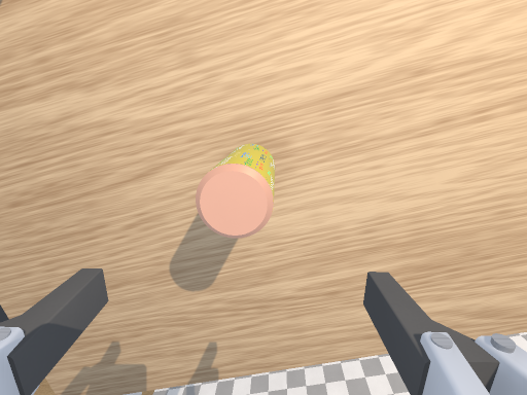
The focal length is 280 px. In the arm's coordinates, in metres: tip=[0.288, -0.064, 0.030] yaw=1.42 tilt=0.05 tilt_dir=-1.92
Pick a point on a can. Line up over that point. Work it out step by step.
Can: at (238, 192)
Where the gripper would land: (253, 211)
Gap right in the image: about -0.010 m
Gap up in the image: about 0.013 m
Image right, in the arm's axes = (cos(yaw), sin(yaw)) = (cos(1.42), sin(1.42)) = (0.150, 0.989)
Image up, in the arm's axes = (-sin(yaw), cos(yaw)) = (-0.989, 0.150)
Move = gap right * image right + gap up * image up = -0.010 * (0.150, 0.989) + 0.013 * (-0.989, 0.150) = (-0.014, -0.008) m
Target = tip + move = (0.288, -0.064) + (-0.014, -0.008) = (0.274, -0.072) m
Distance to move = sqrt((-0.014)^2 + (-0.008)^2) = 0.016 m
Lined up before moving (within 0.02 m)? 0.016 < 0.02, so yes
